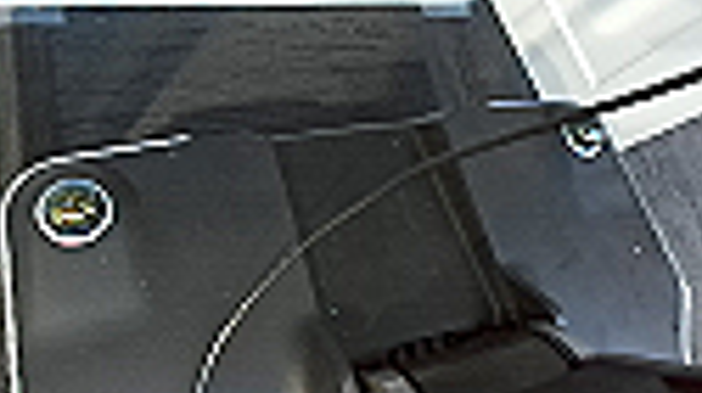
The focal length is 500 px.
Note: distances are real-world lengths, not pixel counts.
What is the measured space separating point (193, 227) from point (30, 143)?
1.232ft

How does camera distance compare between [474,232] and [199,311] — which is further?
[474,232]

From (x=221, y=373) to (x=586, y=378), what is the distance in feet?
0.878

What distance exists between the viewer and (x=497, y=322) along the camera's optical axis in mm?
497

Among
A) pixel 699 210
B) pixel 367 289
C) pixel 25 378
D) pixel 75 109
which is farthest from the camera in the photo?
pixel 699 210

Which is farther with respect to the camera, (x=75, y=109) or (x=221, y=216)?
(x=75, y=109)

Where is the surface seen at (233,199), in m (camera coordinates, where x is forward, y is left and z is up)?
(0.449, 0.104, -0.003)

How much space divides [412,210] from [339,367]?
0.692ft

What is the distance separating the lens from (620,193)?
59.6cm

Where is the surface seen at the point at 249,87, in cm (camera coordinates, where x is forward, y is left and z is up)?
(78.1, 15.5, 16.8)

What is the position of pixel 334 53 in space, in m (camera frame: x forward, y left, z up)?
(0.848, 0.027, 0.238)

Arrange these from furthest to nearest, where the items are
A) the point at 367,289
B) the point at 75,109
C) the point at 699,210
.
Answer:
1. the point at 699,210
2. the point at 75,109
3. the point at 367,289

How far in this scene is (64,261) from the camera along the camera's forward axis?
0.386 metres

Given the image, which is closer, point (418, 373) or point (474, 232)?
point (418, 373)

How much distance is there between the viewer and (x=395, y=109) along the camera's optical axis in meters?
0.862

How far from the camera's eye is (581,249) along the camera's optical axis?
545 mm

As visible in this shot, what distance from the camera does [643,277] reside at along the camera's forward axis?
0.555 meters

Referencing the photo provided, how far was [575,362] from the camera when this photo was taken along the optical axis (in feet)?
1.250

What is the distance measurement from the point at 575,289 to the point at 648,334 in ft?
0.312

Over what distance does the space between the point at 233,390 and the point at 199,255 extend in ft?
0.369

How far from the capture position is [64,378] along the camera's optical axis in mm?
357

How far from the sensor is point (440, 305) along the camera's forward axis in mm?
493

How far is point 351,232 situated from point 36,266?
27.1 cm
